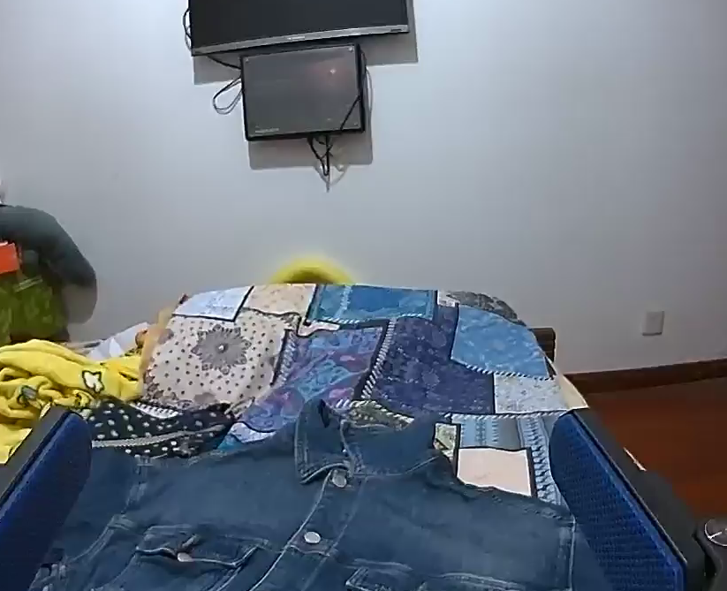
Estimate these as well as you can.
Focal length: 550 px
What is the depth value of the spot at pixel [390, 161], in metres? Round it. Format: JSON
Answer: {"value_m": 1.76}
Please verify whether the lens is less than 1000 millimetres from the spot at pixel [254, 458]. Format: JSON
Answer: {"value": true}
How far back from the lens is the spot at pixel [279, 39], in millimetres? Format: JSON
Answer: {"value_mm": 1601}
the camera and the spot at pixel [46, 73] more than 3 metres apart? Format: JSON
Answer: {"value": false}
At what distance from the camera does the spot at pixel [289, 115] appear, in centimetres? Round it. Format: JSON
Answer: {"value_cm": 166}
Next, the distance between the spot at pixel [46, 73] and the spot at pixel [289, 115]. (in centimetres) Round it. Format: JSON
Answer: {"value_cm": 103}
